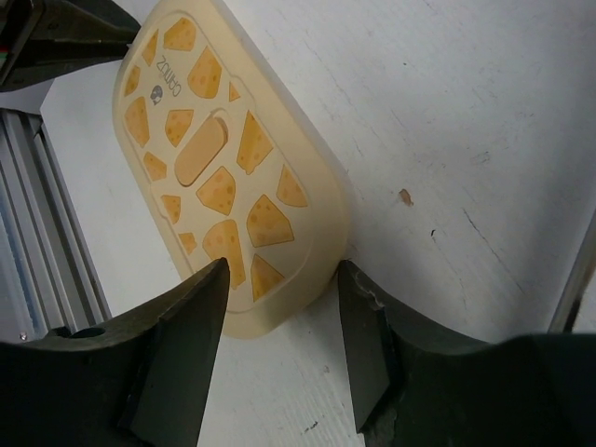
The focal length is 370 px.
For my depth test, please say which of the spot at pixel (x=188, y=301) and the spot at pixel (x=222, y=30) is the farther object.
spot at pixel (x=222, y=30)
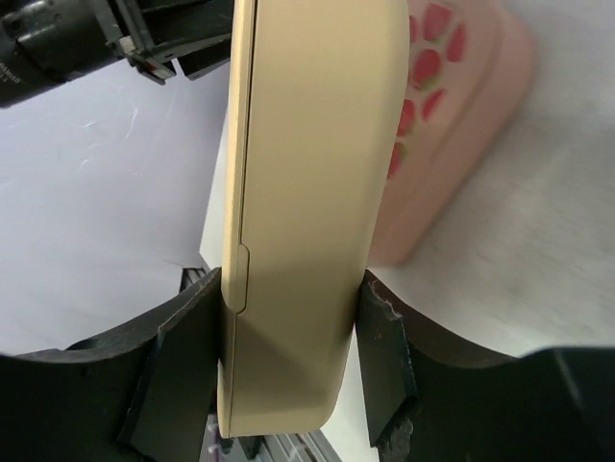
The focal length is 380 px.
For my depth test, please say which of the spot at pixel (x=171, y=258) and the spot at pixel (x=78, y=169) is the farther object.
spot at pixel (x=171, y=258)
